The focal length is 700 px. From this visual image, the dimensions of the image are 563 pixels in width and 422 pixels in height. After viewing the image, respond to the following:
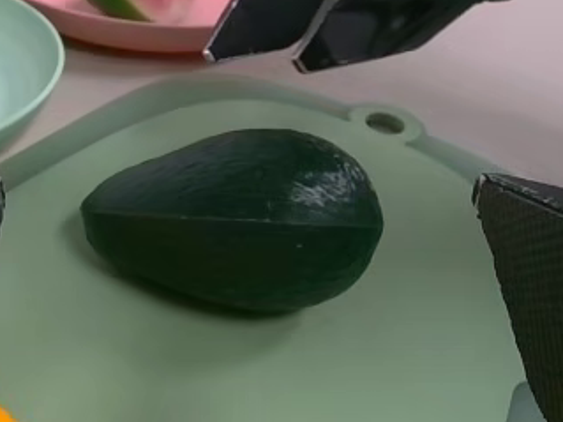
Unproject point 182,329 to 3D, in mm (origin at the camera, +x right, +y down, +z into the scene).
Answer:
(-30, 35, 208)

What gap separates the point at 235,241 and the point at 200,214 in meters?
0.01

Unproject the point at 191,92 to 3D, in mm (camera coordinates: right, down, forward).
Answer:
(-43, -57, 329)

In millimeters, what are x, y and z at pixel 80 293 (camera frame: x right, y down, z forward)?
(-62, 26, 211)

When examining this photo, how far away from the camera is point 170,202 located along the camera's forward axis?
0.20m

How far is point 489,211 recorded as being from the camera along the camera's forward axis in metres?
0.10

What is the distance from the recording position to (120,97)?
0.31m

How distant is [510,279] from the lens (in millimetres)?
99

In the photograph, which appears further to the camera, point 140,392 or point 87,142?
point 87,142

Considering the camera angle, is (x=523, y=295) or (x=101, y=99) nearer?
(x=523, y=295)

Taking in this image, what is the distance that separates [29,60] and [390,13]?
200 millimetres

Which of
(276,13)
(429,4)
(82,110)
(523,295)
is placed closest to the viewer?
(523,295)

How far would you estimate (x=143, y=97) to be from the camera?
1.043 ft

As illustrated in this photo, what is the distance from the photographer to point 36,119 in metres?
0.28

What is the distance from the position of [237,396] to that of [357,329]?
0.159 ft

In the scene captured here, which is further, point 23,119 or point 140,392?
point 23,119

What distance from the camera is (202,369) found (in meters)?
0.20

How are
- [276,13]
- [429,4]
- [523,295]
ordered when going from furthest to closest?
1. [276,13]
2. [429,4]
3. [523,295]

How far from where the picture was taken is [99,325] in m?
0.20

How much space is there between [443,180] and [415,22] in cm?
13.6

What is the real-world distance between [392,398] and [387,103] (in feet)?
0.61

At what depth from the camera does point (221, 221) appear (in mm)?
199

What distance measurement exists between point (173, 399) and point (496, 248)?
0.366 ft
